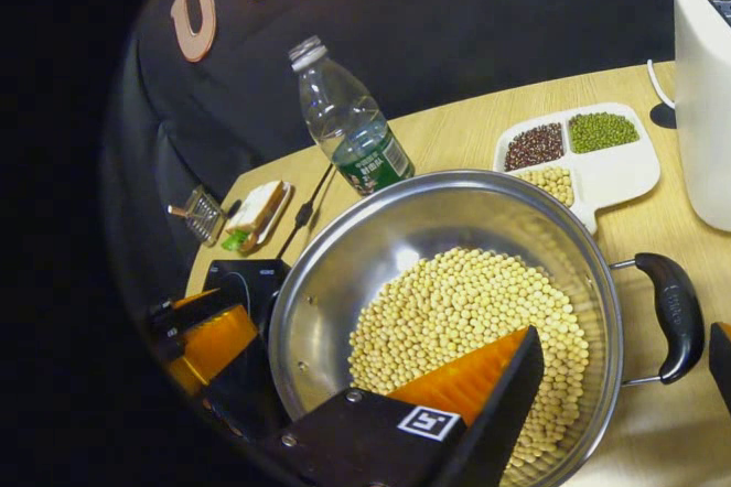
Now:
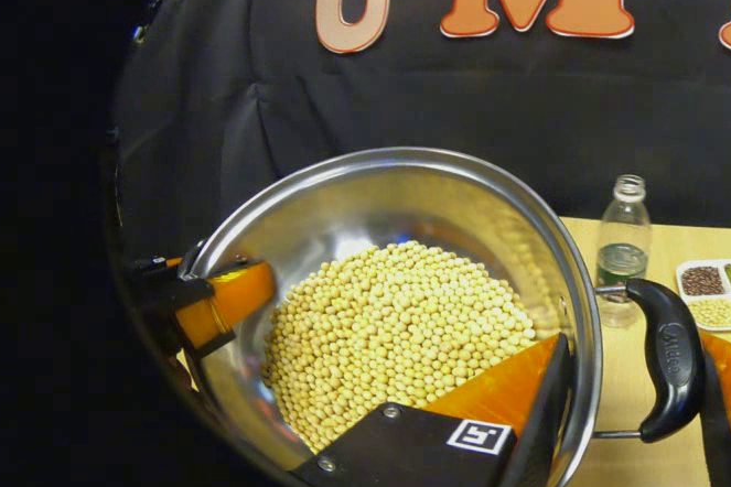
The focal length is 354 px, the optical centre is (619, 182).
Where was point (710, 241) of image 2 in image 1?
[569, 93]
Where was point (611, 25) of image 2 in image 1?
out of view
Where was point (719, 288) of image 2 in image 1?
[556, 151]
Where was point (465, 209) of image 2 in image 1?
moved
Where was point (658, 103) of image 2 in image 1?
out of view
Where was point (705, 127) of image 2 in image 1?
out of view
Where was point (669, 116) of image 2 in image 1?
out of view
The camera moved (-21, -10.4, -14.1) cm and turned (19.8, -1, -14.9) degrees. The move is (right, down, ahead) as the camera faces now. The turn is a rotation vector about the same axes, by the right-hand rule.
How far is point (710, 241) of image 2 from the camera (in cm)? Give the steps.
Match in image 1: (569, 93)
Lens distortion: too large to triangulate
Depth by eye ≈ 62.5 cm
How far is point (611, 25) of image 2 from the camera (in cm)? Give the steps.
Match in image 1: out of view, so can't triangulate
Depth by eye ≈ 55.7 cm
